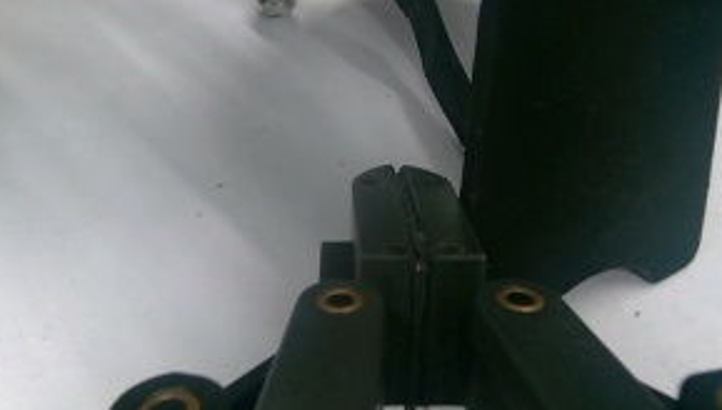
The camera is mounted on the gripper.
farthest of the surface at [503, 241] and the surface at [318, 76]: the surface at [318, 76]
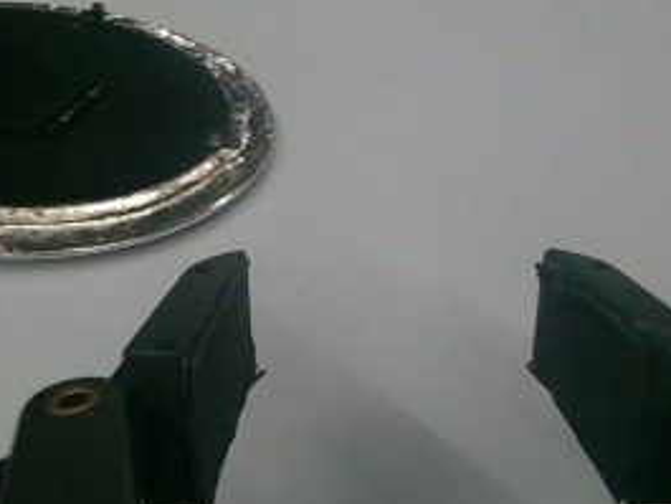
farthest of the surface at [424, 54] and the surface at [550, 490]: the surface at [424, 54]
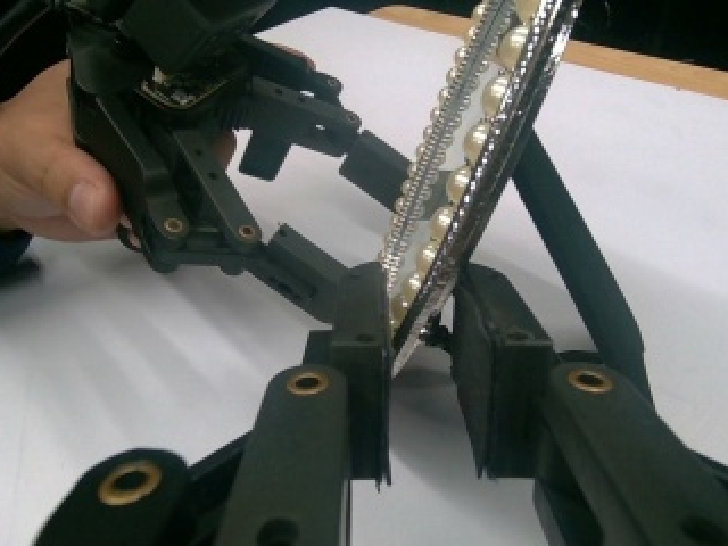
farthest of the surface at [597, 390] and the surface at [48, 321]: the surface at [48, 321]
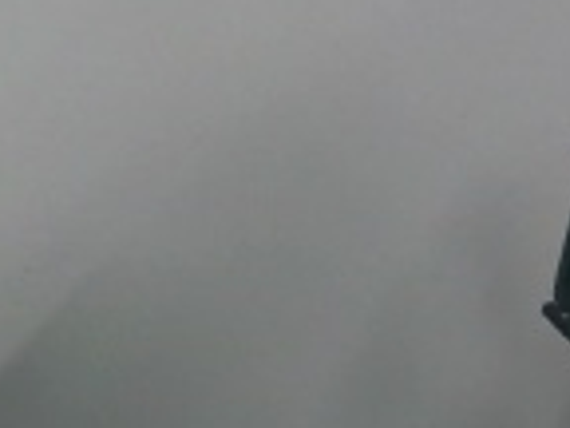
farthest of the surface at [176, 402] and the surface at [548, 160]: the surface at [548, 160]
